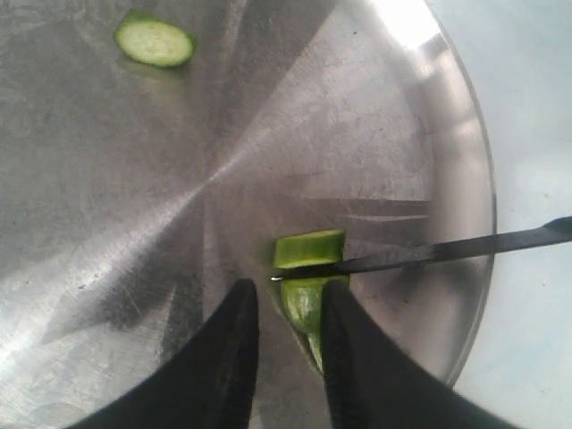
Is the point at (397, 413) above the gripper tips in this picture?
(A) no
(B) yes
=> A
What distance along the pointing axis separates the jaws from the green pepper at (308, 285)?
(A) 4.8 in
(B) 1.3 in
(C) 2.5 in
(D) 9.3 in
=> B
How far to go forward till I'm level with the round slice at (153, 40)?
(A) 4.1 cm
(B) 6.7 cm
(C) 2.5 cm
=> B
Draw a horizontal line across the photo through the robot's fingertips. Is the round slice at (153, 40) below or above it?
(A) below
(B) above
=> B
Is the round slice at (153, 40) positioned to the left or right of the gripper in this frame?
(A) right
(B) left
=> B
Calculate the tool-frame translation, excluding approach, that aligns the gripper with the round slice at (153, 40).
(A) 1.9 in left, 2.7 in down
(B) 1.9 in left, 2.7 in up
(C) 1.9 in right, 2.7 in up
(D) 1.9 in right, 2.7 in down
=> B
